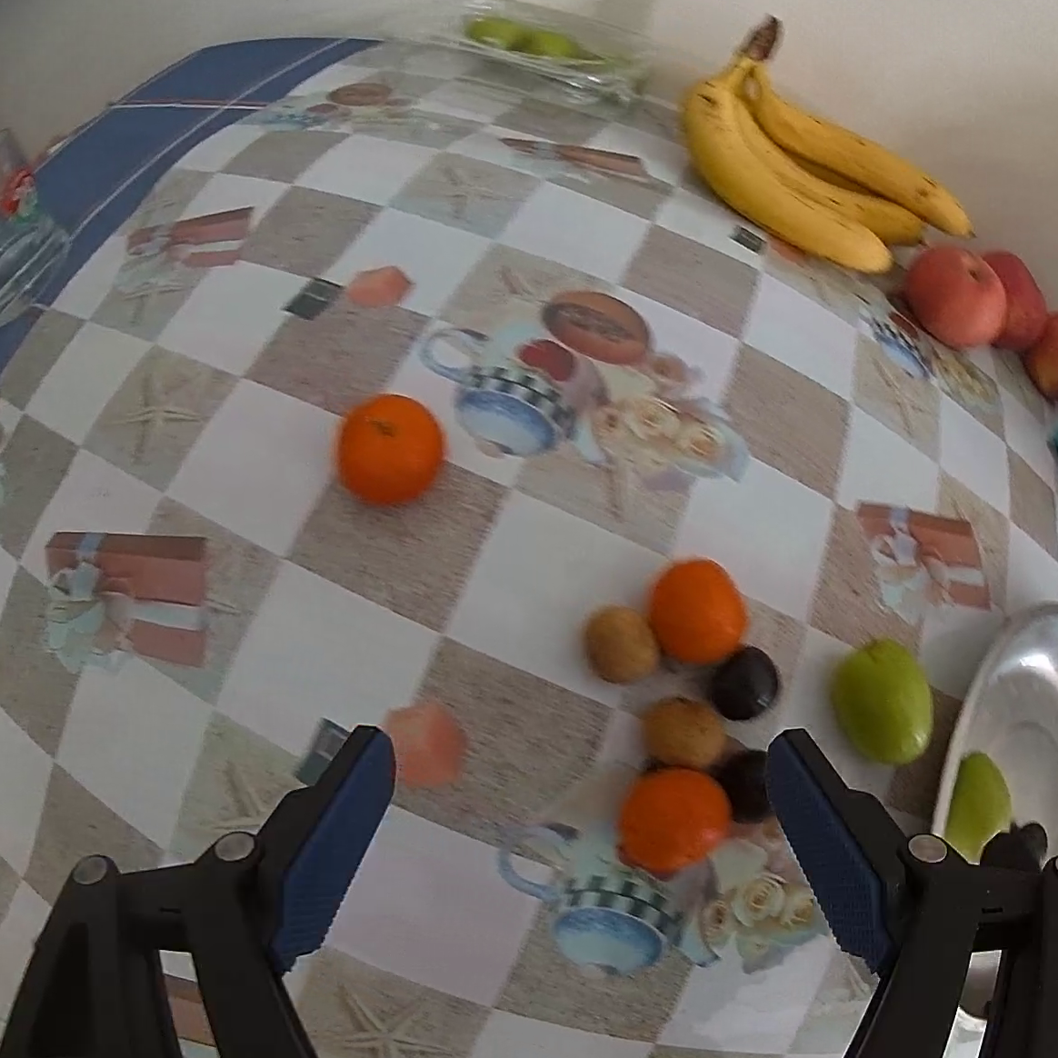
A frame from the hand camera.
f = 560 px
Q1. For the orange at x=699, y=613 to end up at the big green fruit at x=881, y=687, does it shift right or left?
A1. right

Q2. Does the orange at x=699, y=613 stay within the width that fits between gripper fingers opened to 6 cm?
A2. yes

